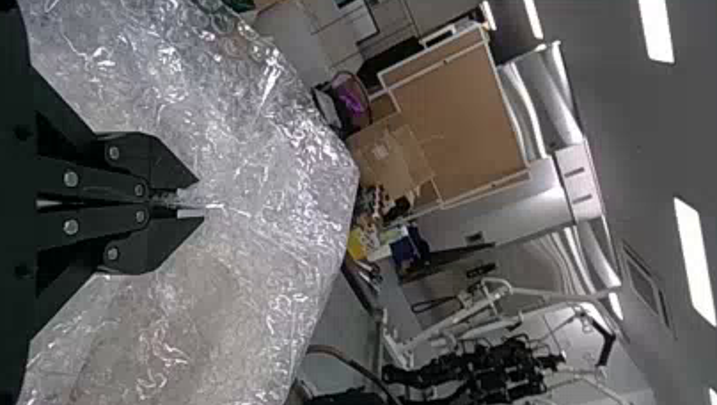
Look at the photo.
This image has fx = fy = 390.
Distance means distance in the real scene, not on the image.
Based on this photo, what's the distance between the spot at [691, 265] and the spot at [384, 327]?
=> Roughly 8.7 feet.
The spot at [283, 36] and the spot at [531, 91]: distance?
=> Roughly 8.2 feet.
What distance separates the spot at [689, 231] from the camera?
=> Roughly 10.1 feet.
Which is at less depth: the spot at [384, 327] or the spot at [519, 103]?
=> The spot at [384, 327].
